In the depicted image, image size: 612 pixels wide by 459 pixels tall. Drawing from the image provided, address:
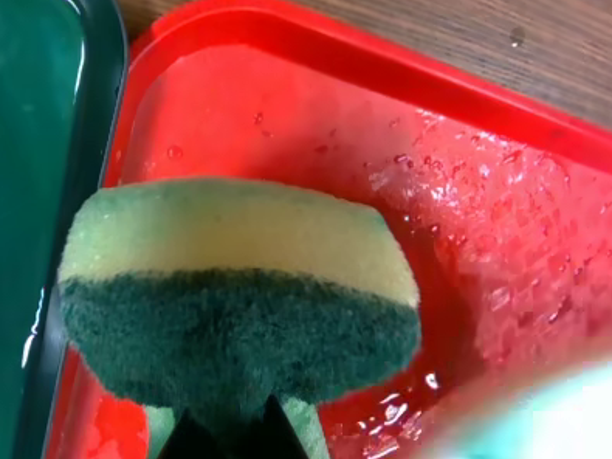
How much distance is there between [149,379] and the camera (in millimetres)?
80

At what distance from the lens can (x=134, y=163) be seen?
16.7 centimetres

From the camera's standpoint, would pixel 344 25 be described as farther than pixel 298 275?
Yes

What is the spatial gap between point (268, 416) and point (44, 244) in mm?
119

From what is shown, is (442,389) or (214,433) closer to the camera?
(214,433)

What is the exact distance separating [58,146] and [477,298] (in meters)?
0.207

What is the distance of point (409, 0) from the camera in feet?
0.631

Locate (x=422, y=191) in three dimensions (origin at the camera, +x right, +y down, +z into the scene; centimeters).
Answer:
(4.8, -1.6, 22.4)

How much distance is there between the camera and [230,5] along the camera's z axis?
0.495ft

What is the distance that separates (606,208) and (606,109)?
5.2cm

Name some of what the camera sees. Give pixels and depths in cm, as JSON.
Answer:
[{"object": "sponge", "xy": [239, 300], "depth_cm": 7.7}]

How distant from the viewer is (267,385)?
0.082m

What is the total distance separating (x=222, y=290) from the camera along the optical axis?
0.077 m

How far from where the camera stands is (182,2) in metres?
0.158

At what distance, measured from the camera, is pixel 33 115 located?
0.482 ft

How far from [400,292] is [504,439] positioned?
274mm

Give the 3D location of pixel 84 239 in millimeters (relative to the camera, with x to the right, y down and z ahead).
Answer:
(-38, 2, 82)

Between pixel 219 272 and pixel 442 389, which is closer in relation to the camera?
pixel 219 272
